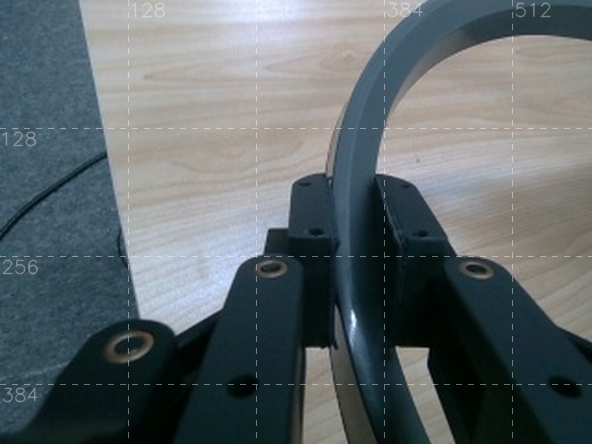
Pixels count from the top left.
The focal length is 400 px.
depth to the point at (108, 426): 5.0 cm.
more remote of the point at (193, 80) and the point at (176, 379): The point at (193, 80).
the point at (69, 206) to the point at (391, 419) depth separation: 77.3 cm.
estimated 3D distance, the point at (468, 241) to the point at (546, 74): 18.9 cm.
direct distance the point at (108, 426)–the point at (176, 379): 1.5 cm.
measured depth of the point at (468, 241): 24.3 cm.
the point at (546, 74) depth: 32.2 cm.
